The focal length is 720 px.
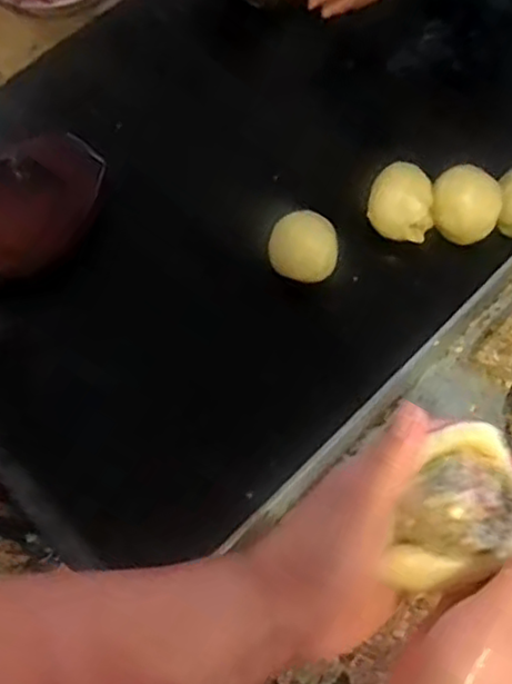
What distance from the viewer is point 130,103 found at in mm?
872

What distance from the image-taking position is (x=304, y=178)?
0.860 m

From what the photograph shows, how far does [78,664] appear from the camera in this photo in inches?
11.83

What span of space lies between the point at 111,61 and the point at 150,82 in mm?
65

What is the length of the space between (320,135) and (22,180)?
0.344 m

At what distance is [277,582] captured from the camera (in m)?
0.317

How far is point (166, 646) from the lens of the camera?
0.312 metres

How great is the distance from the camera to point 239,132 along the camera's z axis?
87.0cm

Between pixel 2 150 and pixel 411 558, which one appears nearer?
pixel 411 558

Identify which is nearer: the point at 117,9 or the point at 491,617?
the point at 491,617

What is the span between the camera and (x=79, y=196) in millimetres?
824

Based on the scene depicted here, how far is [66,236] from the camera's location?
81.6cm

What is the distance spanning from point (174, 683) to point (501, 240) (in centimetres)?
64.6

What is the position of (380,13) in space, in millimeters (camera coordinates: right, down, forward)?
(156, -400, 930)

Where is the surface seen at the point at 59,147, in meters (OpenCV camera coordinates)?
(-0.214, -0.210, 0.834)

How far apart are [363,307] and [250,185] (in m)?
0.190

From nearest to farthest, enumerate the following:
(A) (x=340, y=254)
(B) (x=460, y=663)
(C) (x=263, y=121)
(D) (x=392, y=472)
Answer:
1. (B) (x=460, y=663)
2. (D) (x=392, y=472)
3. (A) (x=340, y=254)
4. (C) (x=263, y=121)

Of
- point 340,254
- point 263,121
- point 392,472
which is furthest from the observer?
point 263,121

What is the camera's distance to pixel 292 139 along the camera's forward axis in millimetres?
878

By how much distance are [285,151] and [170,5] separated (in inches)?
9.52

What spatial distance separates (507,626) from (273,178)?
0.652 m

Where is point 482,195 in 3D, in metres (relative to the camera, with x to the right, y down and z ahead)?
(0.239, -0.152, 0.764)

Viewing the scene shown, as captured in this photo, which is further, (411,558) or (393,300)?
(393,300)
